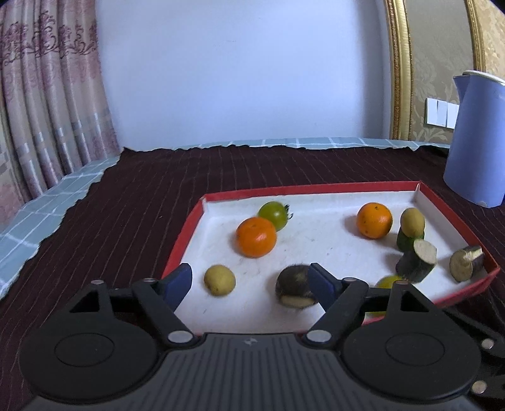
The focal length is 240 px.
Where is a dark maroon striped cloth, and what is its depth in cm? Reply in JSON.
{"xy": [118, 236], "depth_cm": 29.9}
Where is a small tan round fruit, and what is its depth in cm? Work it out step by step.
Position in the image: (218, 279)
Edge pixels: (210, 267), (229, 293)
Apparent span = sqrt((229 - 210)^2 + (293 - 267)^2) = 32 px
Physical span ≈ 2.9 cm
Distance from the camera = focal length * physical span / apparent span = 240 * 2.9 / 32 = 21.8 cm
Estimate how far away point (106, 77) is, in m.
0.860
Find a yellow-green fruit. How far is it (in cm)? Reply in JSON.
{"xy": [412, 223], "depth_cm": 19.1}
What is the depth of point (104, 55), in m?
0.799
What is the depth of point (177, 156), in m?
0.573
